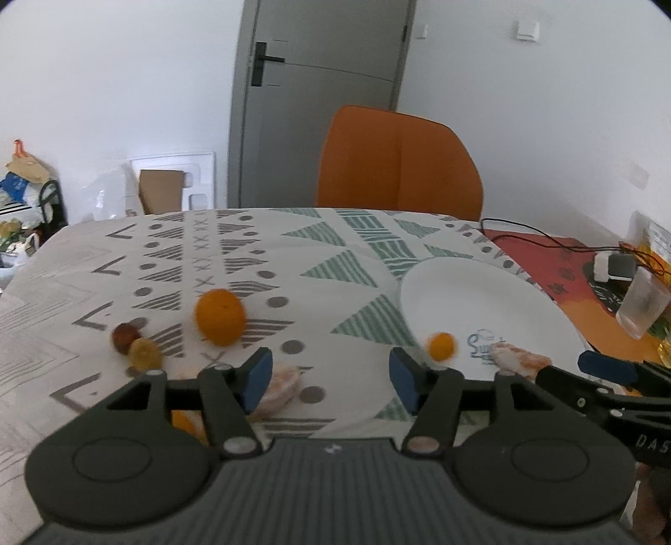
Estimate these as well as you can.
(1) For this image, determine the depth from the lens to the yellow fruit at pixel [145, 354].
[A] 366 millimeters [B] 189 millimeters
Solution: B
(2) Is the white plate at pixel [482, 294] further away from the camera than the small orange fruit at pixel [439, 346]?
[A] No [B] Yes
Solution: B
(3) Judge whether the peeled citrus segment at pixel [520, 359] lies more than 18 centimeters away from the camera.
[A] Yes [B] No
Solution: A
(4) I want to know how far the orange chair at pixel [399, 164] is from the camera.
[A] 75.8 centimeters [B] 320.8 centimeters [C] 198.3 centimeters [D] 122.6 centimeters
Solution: A
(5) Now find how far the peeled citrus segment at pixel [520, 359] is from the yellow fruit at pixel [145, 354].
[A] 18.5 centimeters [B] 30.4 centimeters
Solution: B
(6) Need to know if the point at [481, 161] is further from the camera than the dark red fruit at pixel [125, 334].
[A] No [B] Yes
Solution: B
